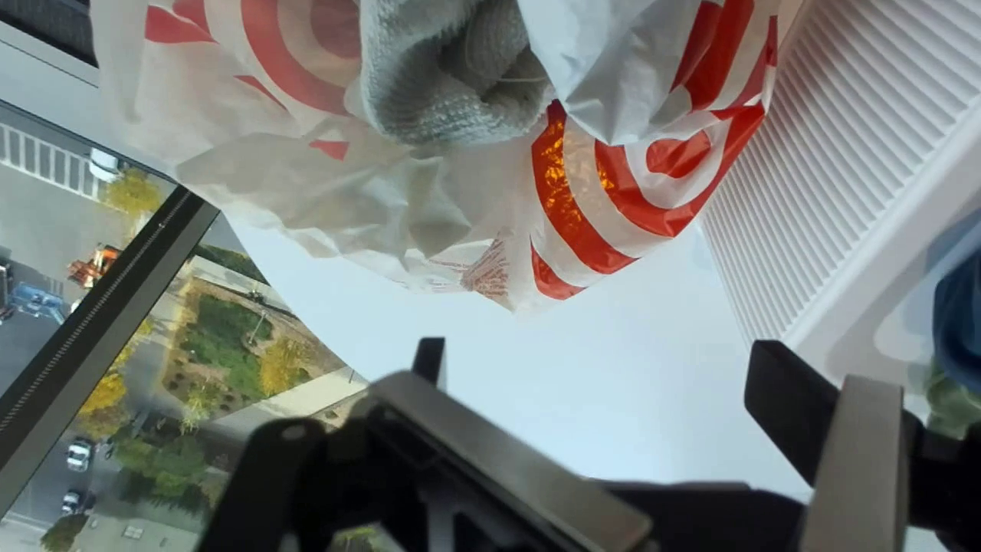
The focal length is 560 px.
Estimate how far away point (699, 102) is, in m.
0.240
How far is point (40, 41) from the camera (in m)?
1.229
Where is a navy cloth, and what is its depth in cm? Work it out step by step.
Pixel: (959, 288)
Opposite edges: (956, 267), (956, 382)
Size in the image = 382 - 267 = 115 px
Physical size: about 5.3 cm
Depth = focal length * physical size / size in the image = 560 * 5.3 / 115 = 25.8 cm
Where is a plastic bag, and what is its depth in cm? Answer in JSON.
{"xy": [519, 217], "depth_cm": 43.3}
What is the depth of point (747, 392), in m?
0.163
